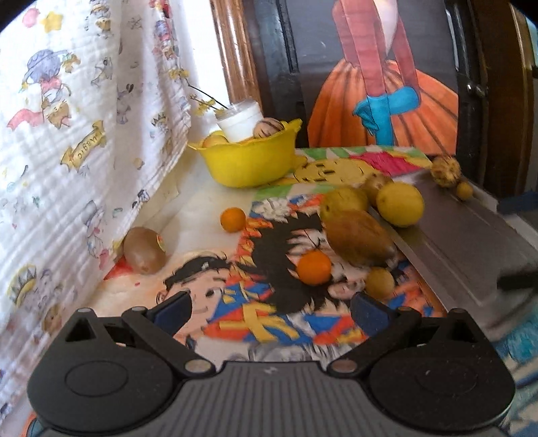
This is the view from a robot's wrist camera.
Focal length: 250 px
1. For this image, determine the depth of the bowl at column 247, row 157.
The depth is 39.6 cm.
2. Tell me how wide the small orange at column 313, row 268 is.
Approximately 3.3 cm.
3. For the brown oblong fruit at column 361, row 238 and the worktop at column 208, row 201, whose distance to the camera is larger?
The worktop is further away.
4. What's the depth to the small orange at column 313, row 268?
It's 22.3 cm away.
